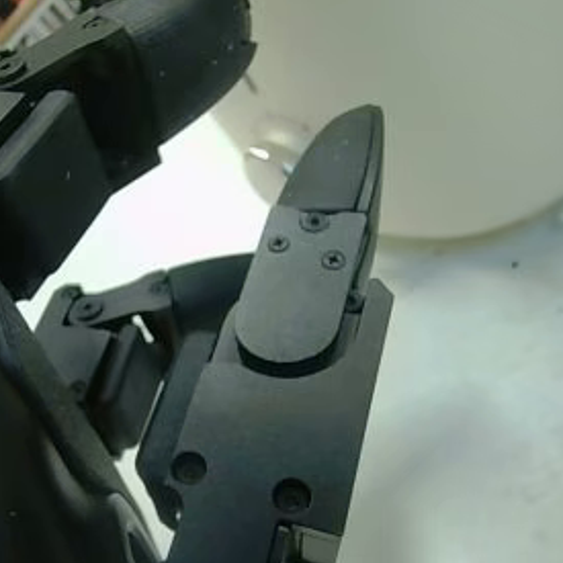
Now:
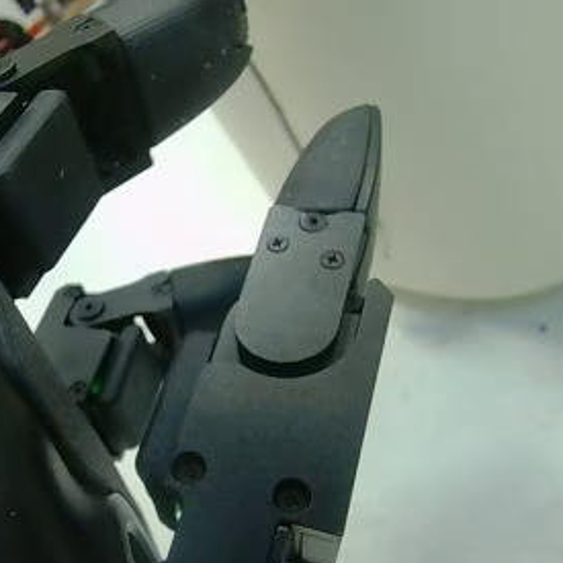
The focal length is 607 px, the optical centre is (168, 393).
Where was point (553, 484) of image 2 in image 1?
[522, 426]
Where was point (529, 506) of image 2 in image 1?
[496, 450]
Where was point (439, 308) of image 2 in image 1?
[412, 249]
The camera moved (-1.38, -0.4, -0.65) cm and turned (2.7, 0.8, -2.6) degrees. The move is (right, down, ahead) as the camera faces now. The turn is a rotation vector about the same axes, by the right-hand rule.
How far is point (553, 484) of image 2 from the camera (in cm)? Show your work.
Match in image 1: (522, 426)
Lens distortion: small
Corrected for the turn = (522, 426) rotated by (-2.7, -0.8, 2.6) degrees = (510, 470)
Shift in x = 510 − 553 = -43 px
Pixels from centre = 510 − 168 = 342 px
Depth = (focal length × move right − pixels from centre × move ahead) ÷ shift = (607 × (-1.38) − 342 × (-0.65)) ÷ (-43) = (-837.66 − (-222.3)) ÷ (-43) = -615.36 ÷ (-43) = 14.3 cm
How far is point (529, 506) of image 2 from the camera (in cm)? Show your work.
Match in image 1: (496, 450)
Lens distortion: small
Corrected for the turn = (496, 450) rotated by (-2.7, -0.8, 2.6) degrees = (484, 493)
Shift in x = 484 − 529 = -45 px
Pixels from centre = 484 − 168 = 316 px
Depth = (focal length × move right − pixels from centre × move ahead) ÷ shift = (607 × (-1.38) − 316 × (-0.65)) ÷ (-45) = (-837.66 − (-205.4)) ÷ (-45) = -632.26 ÷ (-45) = 14.1 cm
